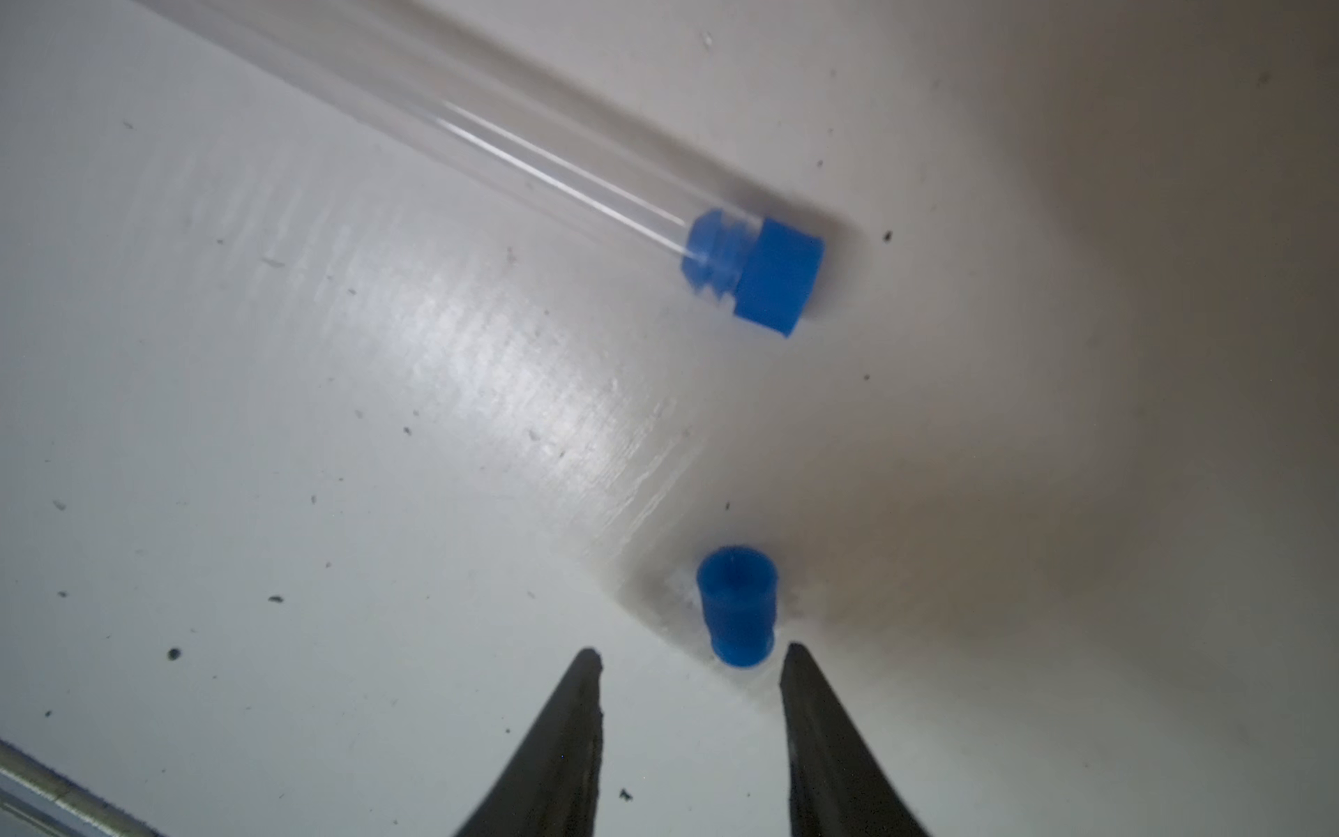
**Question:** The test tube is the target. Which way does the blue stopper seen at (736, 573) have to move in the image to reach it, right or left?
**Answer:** left

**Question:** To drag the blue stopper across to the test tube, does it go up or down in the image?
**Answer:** up

